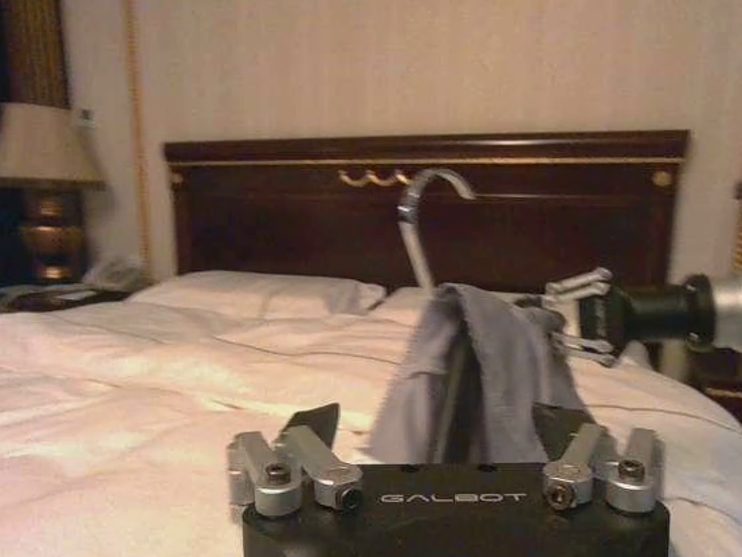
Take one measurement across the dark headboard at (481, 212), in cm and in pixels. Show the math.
True size ~ 188.8 cm
Opposite edges: (176, 219), (672, 209)
Apparent size = sqrt((672 - 176)**2 + (219 - 209)**2) = 496 px
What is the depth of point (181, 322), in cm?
140.3
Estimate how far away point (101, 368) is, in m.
1.114
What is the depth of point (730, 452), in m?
0.742
